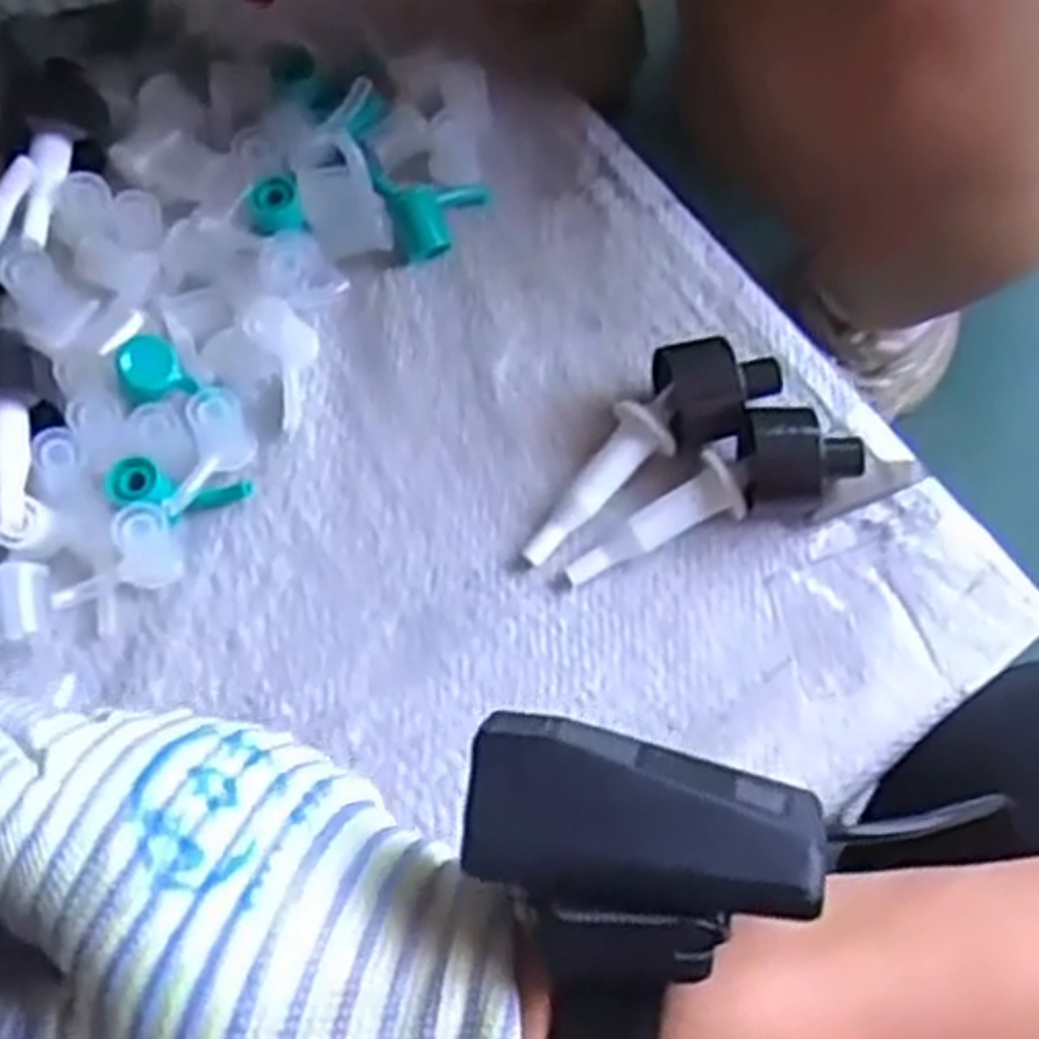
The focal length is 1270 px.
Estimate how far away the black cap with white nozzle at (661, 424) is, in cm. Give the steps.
Edges: (520, 553), (782, 375)
Actual size ≈ 9.4 cm
Apparent size = √((782 − 520)² + (553 − 375)²) = 317 px
Depth = focal length × actual size / apparent size = 1270 × 9.4 / 317 = 37.7 cm
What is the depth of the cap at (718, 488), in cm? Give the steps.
Edges: (563, 571), (865, 472)
Actual size ≈ 9.4 cm
Apparent size = √((865 − 563)² + (571 − 472)²) = 318 px
Depth = focal length × actual size / apparent size = 1270 × 9.4 / 318 = 37.5 cm
